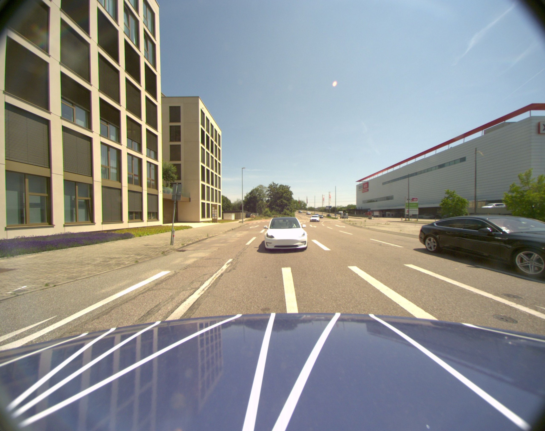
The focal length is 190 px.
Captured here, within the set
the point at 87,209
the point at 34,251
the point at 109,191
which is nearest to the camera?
the point at 34,251

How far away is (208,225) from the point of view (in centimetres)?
2924

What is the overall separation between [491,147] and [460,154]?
1035 cm

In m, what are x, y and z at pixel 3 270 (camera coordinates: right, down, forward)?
(-8.58, 1.68, 6.09)

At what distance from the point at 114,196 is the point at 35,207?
17.3 ft

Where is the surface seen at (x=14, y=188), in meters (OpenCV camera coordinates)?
(-14.43, -1.64, 10.65)

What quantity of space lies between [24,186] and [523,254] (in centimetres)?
2121

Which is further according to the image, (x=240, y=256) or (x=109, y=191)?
(x=109, y=191)

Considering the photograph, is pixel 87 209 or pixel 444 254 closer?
pixel 444 254

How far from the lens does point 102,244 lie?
427 inches

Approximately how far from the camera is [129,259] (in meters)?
8.09

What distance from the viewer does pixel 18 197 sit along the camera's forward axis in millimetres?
10762

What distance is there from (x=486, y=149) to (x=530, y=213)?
54.7 metres

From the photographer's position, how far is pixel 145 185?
20.4 m

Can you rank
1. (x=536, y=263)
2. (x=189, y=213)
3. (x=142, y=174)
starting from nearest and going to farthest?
(x=536, y=263) → (x=142, y=174) → (x=189, y=213)

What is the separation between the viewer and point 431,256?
7.10 metres

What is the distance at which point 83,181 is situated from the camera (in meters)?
13.9

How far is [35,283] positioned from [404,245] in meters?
13.9

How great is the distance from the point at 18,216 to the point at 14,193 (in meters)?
1.27

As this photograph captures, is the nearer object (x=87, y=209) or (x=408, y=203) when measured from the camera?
(x=87, y=209)

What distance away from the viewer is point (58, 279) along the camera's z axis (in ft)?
18.2

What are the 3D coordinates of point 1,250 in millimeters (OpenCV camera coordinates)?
(-10410, 1238, 7318)

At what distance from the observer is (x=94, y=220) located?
14.7m
